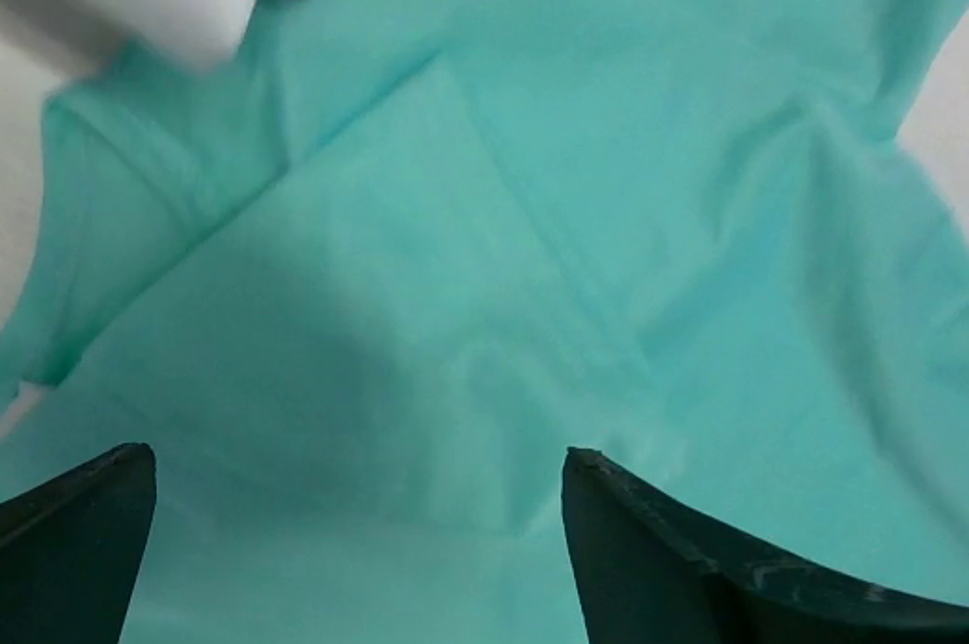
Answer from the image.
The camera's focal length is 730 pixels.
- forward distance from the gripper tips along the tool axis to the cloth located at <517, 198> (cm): 11.0
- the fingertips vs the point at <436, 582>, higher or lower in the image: higher
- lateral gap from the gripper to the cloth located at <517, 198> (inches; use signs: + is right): 1.9
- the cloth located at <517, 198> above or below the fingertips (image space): above
